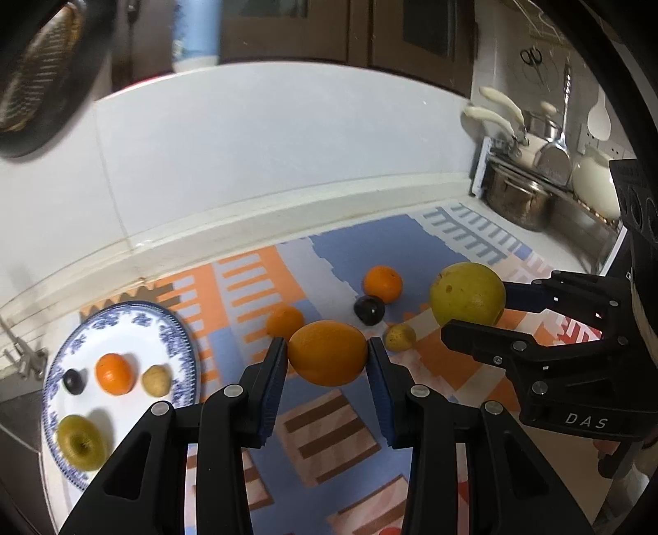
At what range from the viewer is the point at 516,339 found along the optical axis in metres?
0.094

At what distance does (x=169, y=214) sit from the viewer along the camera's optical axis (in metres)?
0.269

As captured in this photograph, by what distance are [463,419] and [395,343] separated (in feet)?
0.470

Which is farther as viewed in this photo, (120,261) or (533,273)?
(533,273)

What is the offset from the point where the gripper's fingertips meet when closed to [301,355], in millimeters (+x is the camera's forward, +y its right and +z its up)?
(-23, -10, 1)

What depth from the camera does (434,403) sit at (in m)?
0.069

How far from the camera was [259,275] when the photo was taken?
0.291 m

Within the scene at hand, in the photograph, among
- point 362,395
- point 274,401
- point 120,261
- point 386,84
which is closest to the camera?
point 274,401

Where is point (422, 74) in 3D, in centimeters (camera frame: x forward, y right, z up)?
(36.6, 19.9, 42.4)

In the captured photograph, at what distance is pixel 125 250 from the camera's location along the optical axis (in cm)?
25.4

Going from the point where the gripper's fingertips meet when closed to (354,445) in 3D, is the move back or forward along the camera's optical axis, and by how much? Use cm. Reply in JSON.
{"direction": "forward", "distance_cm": 2.3}

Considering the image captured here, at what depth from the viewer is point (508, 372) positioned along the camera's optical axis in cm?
9.0

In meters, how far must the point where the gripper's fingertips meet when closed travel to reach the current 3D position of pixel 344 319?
0.117

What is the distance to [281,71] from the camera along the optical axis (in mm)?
226

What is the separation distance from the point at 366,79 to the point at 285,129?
0.483 ft

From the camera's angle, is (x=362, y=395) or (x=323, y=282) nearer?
(x=362, y=395)

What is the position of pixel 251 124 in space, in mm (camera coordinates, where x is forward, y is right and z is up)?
(256, -90, 188)

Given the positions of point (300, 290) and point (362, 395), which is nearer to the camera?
point (362, 395)

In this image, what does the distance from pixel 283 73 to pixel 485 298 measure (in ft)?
1.035

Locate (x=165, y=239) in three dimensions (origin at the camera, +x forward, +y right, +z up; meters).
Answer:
(0.277, -0.209, 0.052)

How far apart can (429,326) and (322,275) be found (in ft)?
0.436

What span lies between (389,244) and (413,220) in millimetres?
99

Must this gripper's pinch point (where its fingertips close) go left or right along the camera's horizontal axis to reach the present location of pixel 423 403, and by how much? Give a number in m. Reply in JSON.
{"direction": "right", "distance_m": 0.031}

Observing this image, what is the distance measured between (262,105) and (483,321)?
0.313 metres

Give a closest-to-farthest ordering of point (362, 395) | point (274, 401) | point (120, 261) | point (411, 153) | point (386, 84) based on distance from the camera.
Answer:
point (274, 401) → point (362, 395) → point (120, 261) → point (386, 84) → point (411, 153)

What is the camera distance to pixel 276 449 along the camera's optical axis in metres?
0.149

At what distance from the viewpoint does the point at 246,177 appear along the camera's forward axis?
297mm
